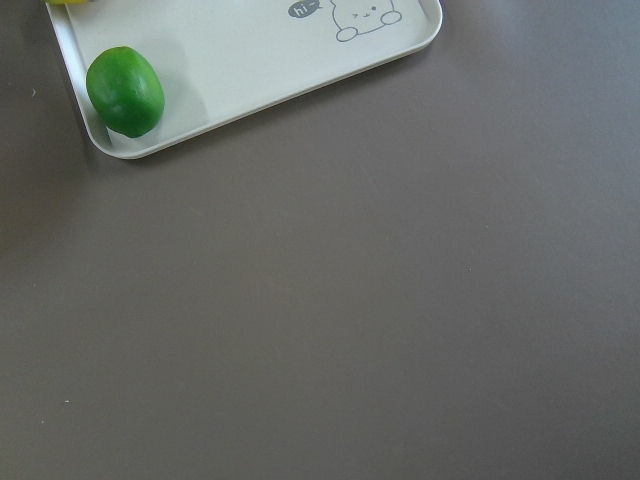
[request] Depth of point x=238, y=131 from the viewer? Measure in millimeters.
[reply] 380 millimeters
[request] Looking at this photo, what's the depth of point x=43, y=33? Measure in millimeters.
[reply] 400 millimeters
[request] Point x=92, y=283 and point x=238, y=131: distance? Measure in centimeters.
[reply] 16.5 centimeters
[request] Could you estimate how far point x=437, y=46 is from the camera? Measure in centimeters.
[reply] 39.2 centimeters
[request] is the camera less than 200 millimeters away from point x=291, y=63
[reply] No
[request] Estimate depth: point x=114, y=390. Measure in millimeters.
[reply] 341 millimeters
